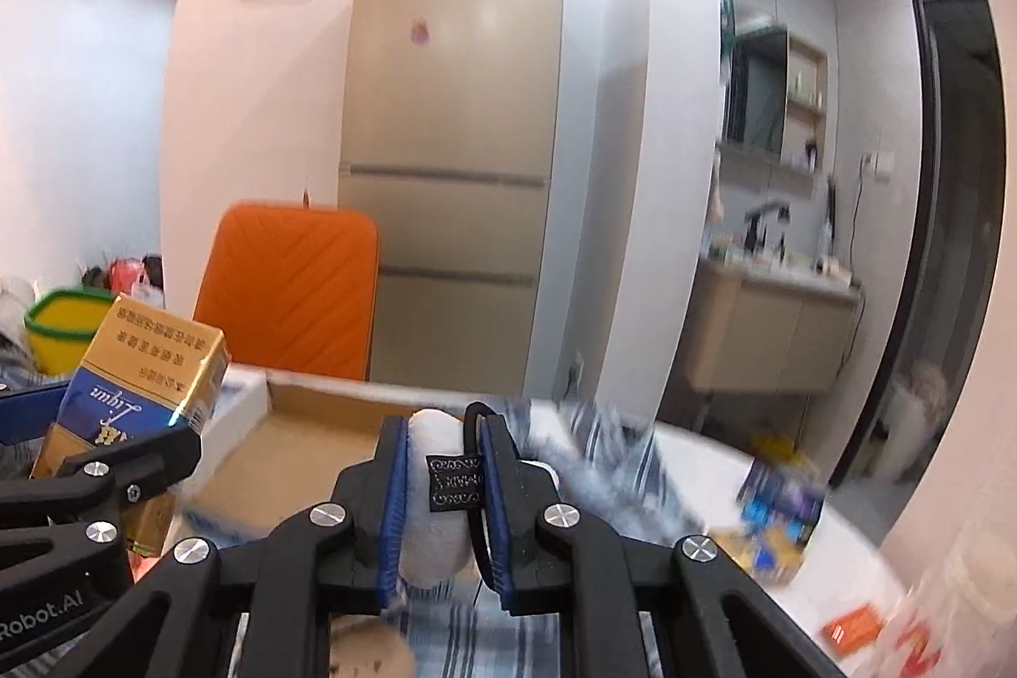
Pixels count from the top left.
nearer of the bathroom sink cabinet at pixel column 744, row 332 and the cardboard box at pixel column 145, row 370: the cardboard box
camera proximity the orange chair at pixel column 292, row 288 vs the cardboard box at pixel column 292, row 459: the cardboard box
